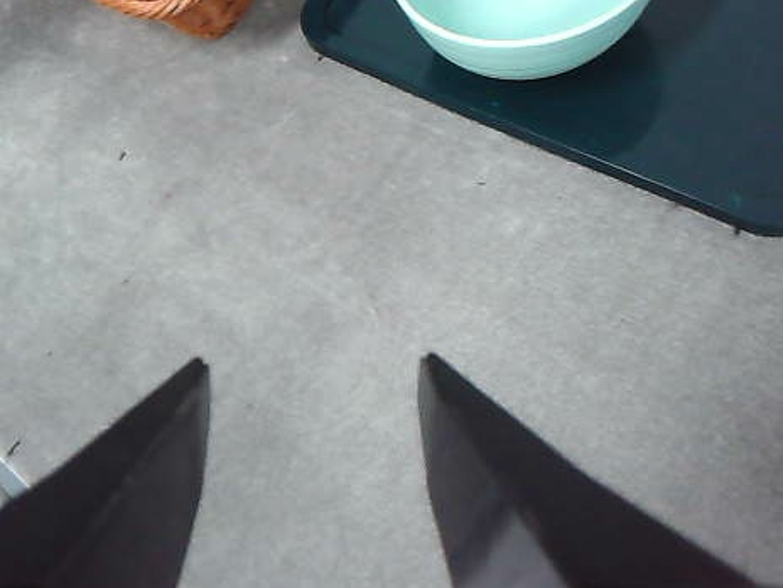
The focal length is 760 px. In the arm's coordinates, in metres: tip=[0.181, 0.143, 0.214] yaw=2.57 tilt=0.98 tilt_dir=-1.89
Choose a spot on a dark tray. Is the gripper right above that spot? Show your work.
Dark tray: at (707, 108)
Going straight down, the gripper lands at: (492, 553)
Error right in the image ≈ 0.113 m
Error up in the image ≈ 0.169 m
Image right, in the arm's axes = (cos(yaw), sin(yaw)) = (cos(2.57), sin(2.57)) = (-0.841, 0.541)
Image up, in the arm's axes = (-sin(yaw), cos(yaw)) = (-0.541, -0.841)
Move = error right × image right + error up × image up = 0.113 × (-0.841, 0.541) + 0.169 × (-0.541, -0.841) = (-0.186, -0.081) m
Target = tip + move = (0.181, 0.143) + (-0.186, -0.081) = (-0.005, 0.062) m
Distance to move = √((-0.186)² + (-0.081)²) = 0.203 m
Lined up (within 0.02 m)? 0.203 ≥ 0.02, so no
